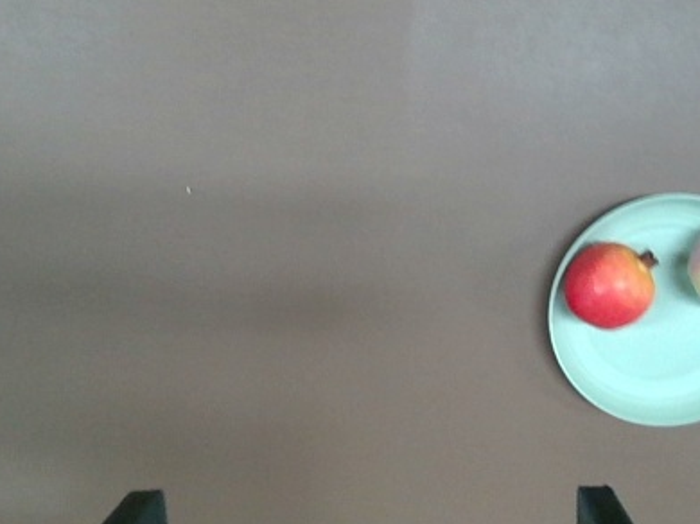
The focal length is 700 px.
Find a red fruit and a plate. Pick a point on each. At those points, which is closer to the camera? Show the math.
Red fruit: at (607, 288), depth ~ 60.4 cm
Plate: at (691, 359), depth ~ 67.4 cm
Compare the depths: 60.4 < 67.4
Closer to the camera: red fruit
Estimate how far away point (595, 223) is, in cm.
64.6
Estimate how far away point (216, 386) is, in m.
0.715
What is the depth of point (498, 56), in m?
0.634
